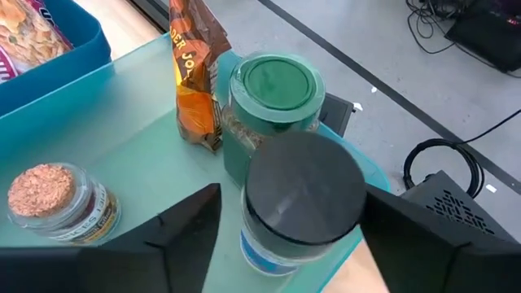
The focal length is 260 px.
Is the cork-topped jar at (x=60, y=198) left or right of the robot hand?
Left.
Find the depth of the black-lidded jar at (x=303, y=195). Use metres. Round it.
0.08m.
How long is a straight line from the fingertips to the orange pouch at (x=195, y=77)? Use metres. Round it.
0.08m.
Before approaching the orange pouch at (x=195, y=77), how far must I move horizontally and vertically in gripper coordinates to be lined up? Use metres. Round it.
Left: 0.05m, then up: 0.04m.
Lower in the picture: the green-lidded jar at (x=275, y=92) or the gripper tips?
The gripper tips.
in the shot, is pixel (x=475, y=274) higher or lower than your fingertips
Lower.
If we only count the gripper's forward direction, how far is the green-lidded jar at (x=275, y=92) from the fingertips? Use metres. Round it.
0.02m.
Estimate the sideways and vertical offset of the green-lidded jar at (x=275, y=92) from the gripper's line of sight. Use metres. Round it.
Left: 0.00m, then up: 0.04m.
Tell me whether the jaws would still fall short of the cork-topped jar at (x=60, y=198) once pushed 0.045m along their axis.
No.
